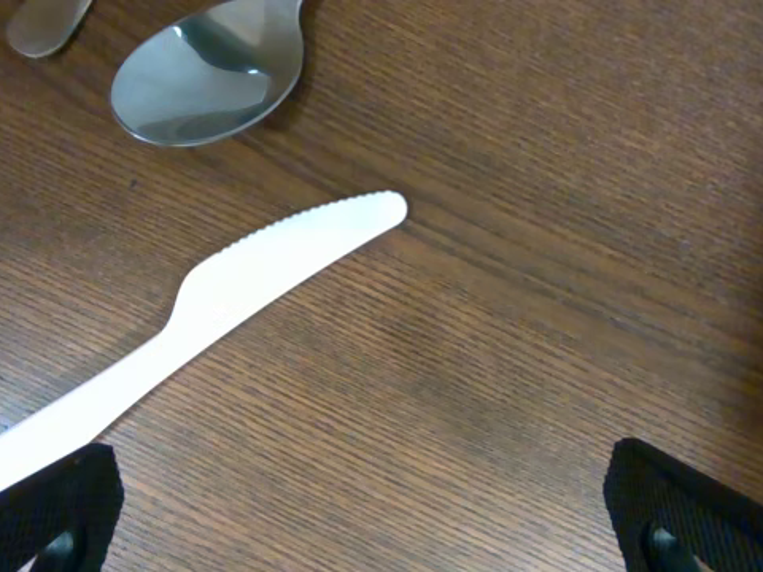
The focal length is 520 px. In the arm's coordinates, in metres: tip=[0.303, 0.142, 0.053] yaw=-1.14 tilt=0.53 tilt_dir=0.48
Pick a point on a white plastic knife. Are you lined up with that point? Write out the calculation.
White plastic knife: at (261, 267)
Going straight down, the gripper lands at: (369, 411)
Gap right in the image ≈ -0.034 m
Gap up in the image ≈ 0.044 m
Image right, in the arm's axes = (cos(yaw), sin(yaw)) = (cos(-1.14), sin(-1.14)) = (0.418, -0.909)
Image up, in the arm's axes = (-sin(yaw), cos(yaw)) = (0.909, 0.418)
Move = gap right · image right + gap up · image up = -0.034 · (0.418, -0.909) + 0.044 · (0.909, 0.418) = (0.026, 0.049) m
Target = tip + move = (0.303, 0.142) + (0.026, 0.049) = (0.329, 0.191) m
Distance to move = √(0.026² + 0.049²) = 0.055 m
Lined up (within 0.02 m)? 0.055 ≥ 0.02, so no
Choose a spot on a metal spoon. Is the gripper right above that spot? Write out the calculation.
Metal spoon: at (209, 77)
Going straight down, the gripper lands at: (369, 411)
Gap right in the image ≈ -0.052 m
Gap up in the image ≈ 0.103 m
Image right, in the arm's axes = (cos(yaw), sin(yaw)) = (cos(-1.14), sin(-1.14)) = (0.418, -0.909)
Image up, in the arm's axes = (-sin(yaw), cos(yaw)) = (0.909, 0.418)
Move = gap right · image right + gap up · image up = -0.052 · (0.418, -0.909) + 0.103 · (0.909, 0.418) = (0.072, 0.090) m
Target = tip + move = (0.303, 0.142) + (0.072, 0.090) = (0.375, 0.232) m
Distance to move = √(0.072² + 0.090²) = 0.115 m
Lined up (within 0.02 m)? 0.115 ≥ 0.02, so no
